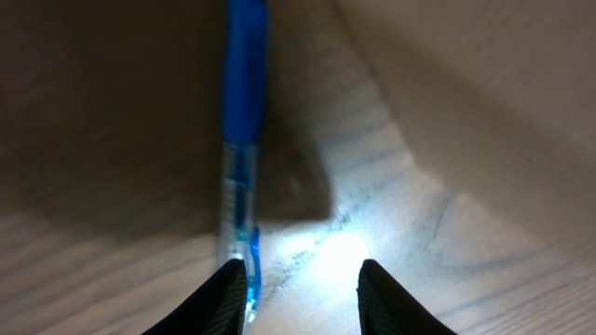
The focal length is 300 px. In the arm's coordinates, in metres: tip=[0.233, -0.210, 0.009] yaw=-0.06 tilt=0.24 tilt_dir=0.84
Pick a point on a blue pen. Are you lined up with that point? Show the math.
Blue pen: pixel (245, 66)
Where the gripper would land: (288, 241)
Gap right in the image ~ -0.014 m
Gap up in the image ~ 0.063 m
Image right, in the arm's axes = (cos(yaw), sin(yaw)) = (cos(-0.06), sin(-0.06)) = (0.998, -0.060)
Image up, in the arm's axes = (-sin(yaw), cos(yaw)) = (0.060, 0.998)
Move = gap right * image right + gap up * image up = -0.014 * (0.998, -0.060) + 0.063 * (0.060, 0.998) = (-0.010, 0.064) m
Goal = tip + move = (0.233, -0.210) + (-0.010, 0.064) = (0.223, -0.146) m
Distance to move = sqrt((-0.010)**2 + 0.064**2) = 0.065 m
Lined up (within 0.02 m)? 0.065 >= 0.02, so no
